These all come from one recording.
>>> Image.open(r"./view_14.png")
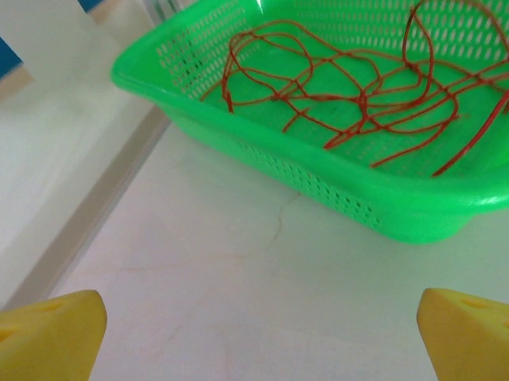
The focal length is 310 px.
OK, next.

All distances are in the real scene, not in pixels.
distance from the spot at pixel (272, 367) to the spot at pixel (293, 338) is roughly 0.020 metres
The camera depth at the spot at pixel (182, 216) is 0.283 metres.
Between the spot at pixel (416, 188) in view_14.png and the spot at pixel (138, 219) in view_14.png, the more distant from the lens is the spot at pixel (138, 219) in view_14.png.
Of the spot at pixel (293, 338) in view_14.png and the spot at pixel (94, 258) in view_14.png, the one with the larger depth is the spot at pixel (94, 258) in view_14.png.
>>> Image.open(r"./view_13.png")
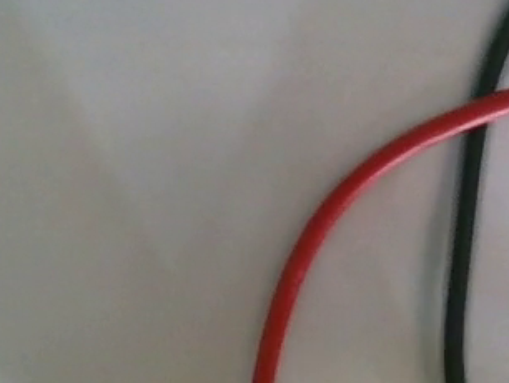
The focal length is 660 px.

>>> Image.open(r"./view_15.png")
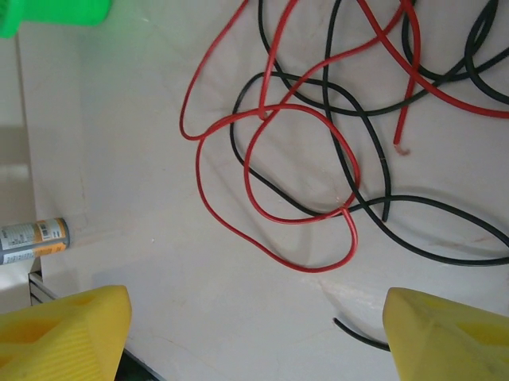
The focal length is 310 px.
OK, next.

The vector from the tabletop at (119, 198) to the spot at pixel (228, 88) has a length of 0.208 metres.
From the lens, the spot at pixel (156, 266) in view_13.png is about 0.089 metres away.
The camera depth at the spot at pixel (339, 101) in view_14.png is 0.317 metres.
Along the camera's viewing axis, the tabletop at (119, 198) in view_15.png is 0.372 metres out.
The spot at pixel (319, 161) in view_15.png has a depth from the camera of 0.207 metres.
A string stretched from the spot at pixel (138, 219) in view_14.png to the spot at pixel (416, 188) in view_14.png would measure 0.249 metres.
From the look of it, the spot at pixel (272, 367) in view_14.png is 0.182 metres from the camera.
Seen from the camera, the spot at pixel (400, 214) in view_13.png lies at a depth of 0.091 metres.
